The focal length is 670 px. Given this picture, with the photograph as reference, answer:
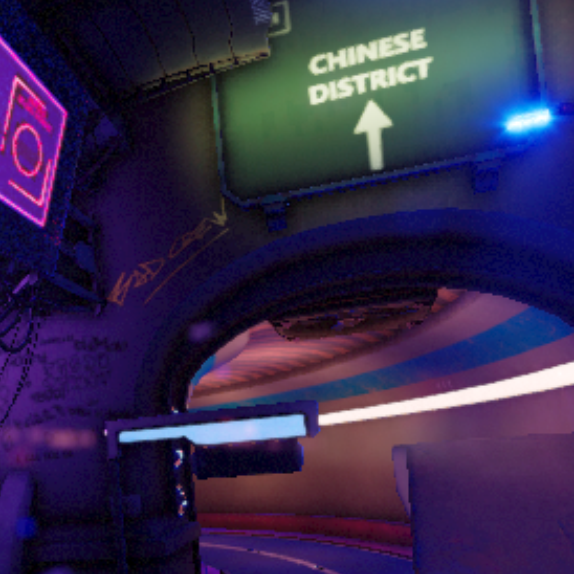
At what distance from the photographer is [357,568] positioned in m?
33.2

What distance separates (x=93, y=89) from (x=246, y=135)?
13.9 feet

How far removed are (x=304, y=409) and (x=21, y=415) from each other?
8834 millimetres

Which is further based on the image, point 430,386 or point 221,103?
point 430,386

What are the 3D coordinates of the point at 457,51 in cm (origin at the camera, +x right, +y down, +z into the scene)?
(378, -532, 1915)

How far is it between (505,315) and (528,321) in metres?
0.79

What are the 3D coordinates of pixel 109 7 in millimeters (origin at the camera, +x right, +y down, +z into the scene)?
(-3850, -5678, 15190)

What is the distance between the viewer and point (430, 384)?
3737 cm

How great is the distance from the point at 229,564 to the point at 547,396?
18753 mm

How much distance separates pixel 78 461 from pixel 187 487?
5251 millimetres

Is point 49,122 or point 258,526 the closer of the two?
point 49,122

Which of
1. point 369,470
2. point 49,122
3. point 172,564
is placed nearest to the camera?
point 49,122

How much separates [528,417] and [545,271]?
36.3 feet

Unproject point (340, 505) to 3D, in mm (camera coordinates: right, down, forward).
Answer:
(3624, 15042, 45518)

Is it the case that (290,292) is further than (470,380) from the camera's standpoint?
No

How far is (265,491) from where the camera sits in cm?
5150

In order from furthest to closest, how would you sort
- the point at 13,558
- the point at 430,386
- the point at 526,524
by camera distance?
the point at 430,386
the point at 13,558
the point at 526,524

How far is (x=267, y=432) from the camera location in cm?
1604

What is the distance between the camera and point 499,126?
18632mm

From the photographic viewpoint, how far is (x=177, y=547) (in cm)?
1808

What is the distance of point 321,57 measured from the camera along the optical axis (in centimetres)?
1954

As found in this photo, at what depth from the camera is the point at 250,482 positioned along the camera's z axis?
173 ft

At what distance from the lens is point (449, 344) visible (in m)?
33.1
